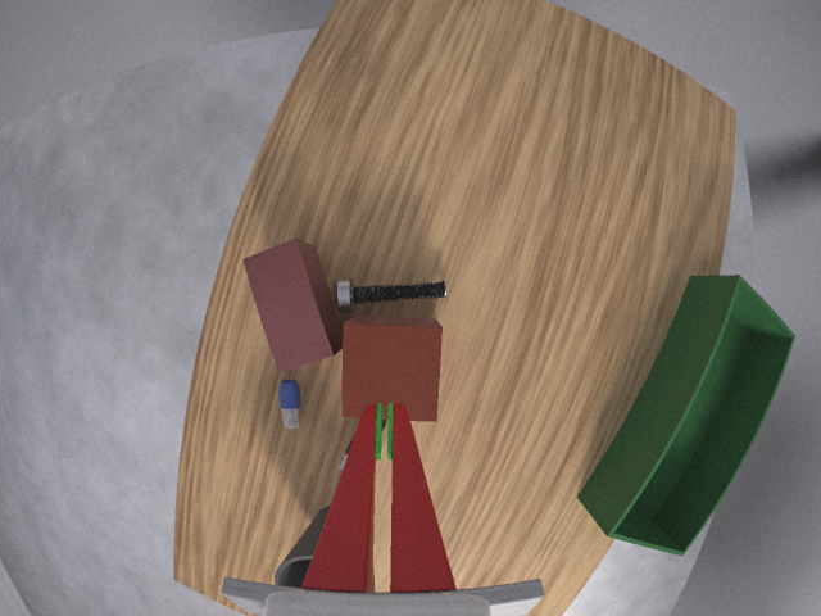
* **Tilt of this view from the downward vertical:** 3°
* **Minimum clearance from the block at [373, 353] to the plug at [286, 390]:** 0.038 metres
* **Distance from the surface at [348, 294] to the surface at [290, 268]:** 0.040 metres
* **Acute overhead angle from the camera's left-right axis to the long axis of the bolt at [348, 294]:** 4°
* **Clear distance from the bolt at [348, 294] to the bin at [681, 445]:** 0.172 metres
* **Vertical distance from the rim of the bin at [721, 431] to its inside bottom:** 0.054 metres
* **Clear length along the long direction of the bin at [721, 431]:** 0.194 metres
